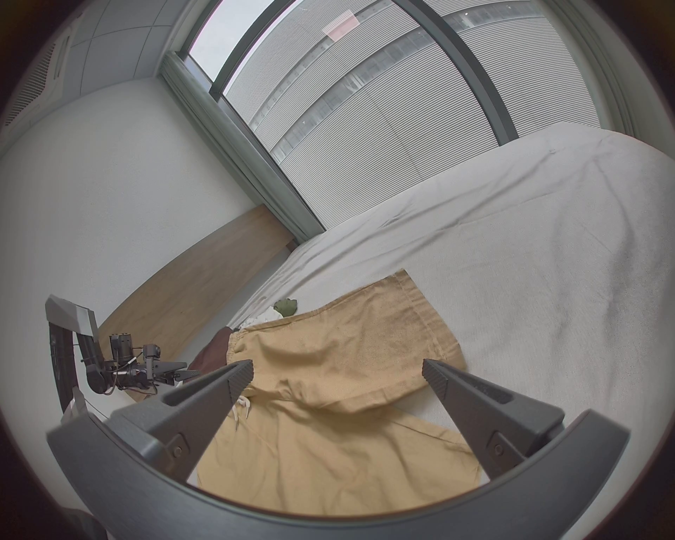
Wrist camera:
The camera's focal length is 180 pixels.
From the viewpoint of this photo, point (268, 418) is 0.243m away.
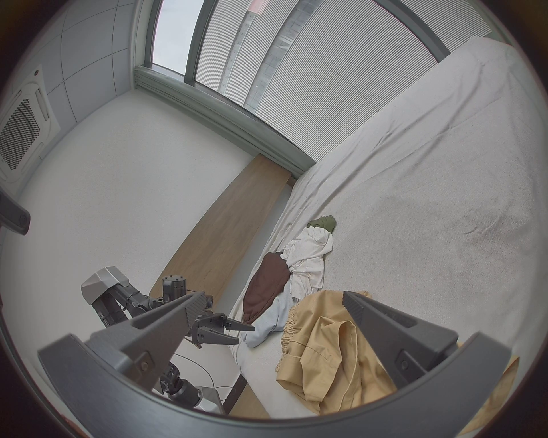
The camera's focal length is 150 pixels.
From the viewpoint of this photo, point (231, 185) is 1.159m away.
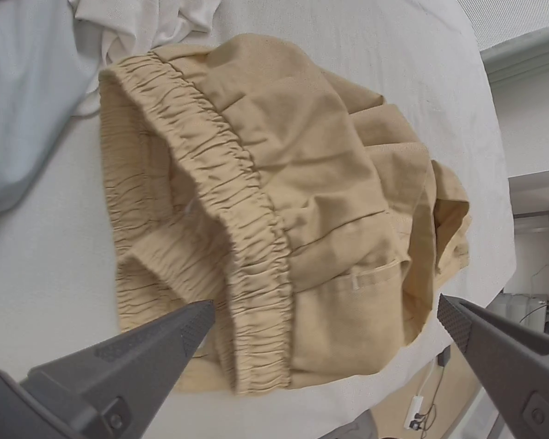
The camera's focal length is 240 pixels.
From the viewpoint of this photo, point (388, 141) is 0.178m away.
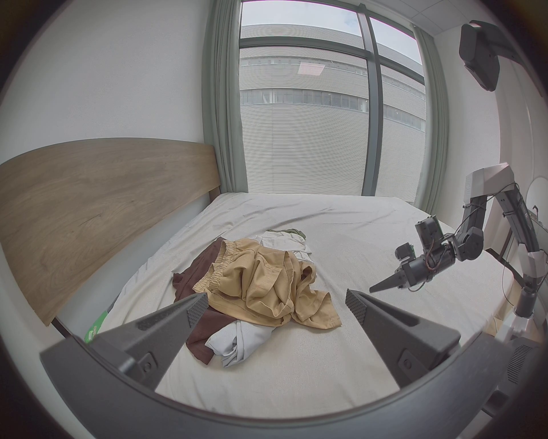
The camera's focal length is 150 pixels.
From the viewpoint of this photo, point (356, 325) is 0.282m away.
